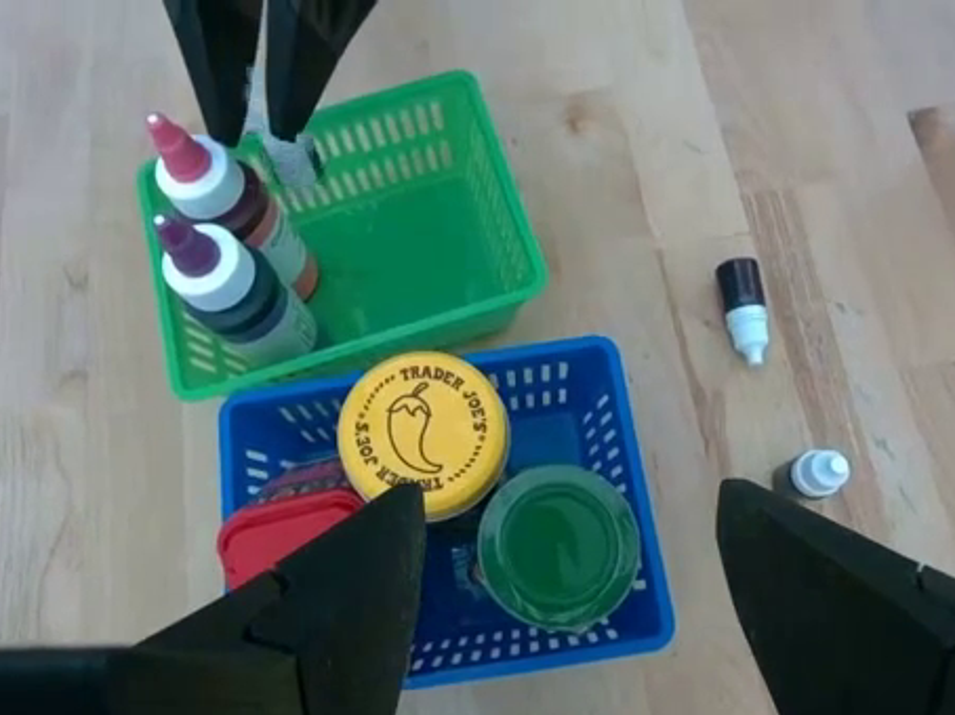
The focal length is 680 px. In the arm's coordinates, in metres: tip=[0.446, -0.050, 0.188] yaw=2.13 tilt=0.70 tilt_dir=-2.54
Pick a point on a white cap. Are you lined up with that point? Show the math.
White cap: at (819, 474)
Going straight down, the gripper lands at: (555, 556)
Error right in the image ≈ 0.101 m
Error up in the image ≈ 0.036 m
Image right, in the arm's axes = (cos(yaw), sin(yaw)) = (cos(2.13), sin(2.13)) = (-0.531, 0.848)
Image up, in the arm's axes = (-sin(yaw), cos(yaw)) = (-0.848, -0.531)
Move = error right * image right + error up * image up = 0.101 * (-0.531, 0.848) + 0.036 * (-0.848, -0.531) = (-0.084, 0.067) m
New position = tip + move = (0.446, -0.050) + (-0.084, 0.067) = (0.362, 0.017) m
Length of the move = sqrt((-0.084)^2 + 0.067^2) = 0.107 m
Lined up (within 0.02 m)? 0.107 >= 0.02, so no
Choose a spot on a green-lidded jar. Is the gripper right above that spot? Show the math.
Green-lidded jar: at (556, 526)
Going straight down, the gripper lands at: (555, 556)
Error right in the image ≈ 0.000 m
Error up in the image ≈ 0.008 m
Image right, in the arm's axes = (cos(yaw), sin(yaw)) = (cos(2.13), sin(2.13)) = (-0.531, 0.848)
Image up, in the arm's axes = (-sin(yaw), cos(yaw)) = (-0.848, -0.531)
Move = error right * image right + error up * image up = 0.000 * (-0.531, 0.848) + 0.008 * (-0.848, -0.531) = (-0.007, -0.004) m
New position = tip + move = (0.446, -0.050) + (-0.007, -0.004) = (0.439, -0.054) m
Length of the move = sqrt((-0.007)^2 + (-0.004)^2) = 0.008 m
Lined up (within 0.02 m)? 0.008 < 0.02, so yes
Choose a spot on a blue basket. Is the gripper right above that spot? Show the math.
Blue basket: at (556, 379)
Going straight down, the gripper lands at: (555, 556)
Error right in the image ≈ 0.004 m
Error up in the image ≈ 0.076 m
Image right, in the arm's axes = (cos(yaw), sin(yaw)) = (cos(2.13), sin(2.13)) = (-0.531, 0.848)
Image up, in the arm's axes = (-sin(yaw), cos(yaw)) = (-0.848, -0.531)
Move = error right * image right + error up * image up = 0.004 * (-0.531, 0.848) + 0.076 * (-0.848, -0.531) = (-0.067, -0.037) m
New position = tip + move = (0.446, -0.050) + (-0.067, -0.037) = (0.379, -0.087) m
Length of the move = sqrt((-0.067)^2 + (-0.037)^2) = 0.077 m
Lined up (within 0.02 m)? 0.077 >= 0.02, so no
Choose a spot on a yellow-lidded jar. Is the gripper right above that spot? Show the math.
Yellow-lidded jar: at (421, 417)
Going straight down, the gripper lands at: (555, 556)
Error right in the image ≈ -0.037 m
Error up in the image ≈ 0.039 m
Image right, in the arm's axes = (cos(yaw), sin(yaw)) = (cos(2.13), sin(2.13)) = (-0.531, 0.848)
Image up, in the arm's axes = (-sin(yaw), cos(yaw)) = (-0.848, -0.531)
Move = error right * image right + error up * image up = -0.037 * (-0.531, 0.848) + 0.039 * (-0.848, -0.531) = (-0.013, -0.052) m
New position = tip + move = (0.446, -0.050) + (-0.013, -0.052) = (0.433, -0.102) m
Length of the move = sqrt((-0.013)^2 + (-0.052)^2) = 0.054 m
Lined up (within 0.02 m)? 0.054 >= 0.02, so no
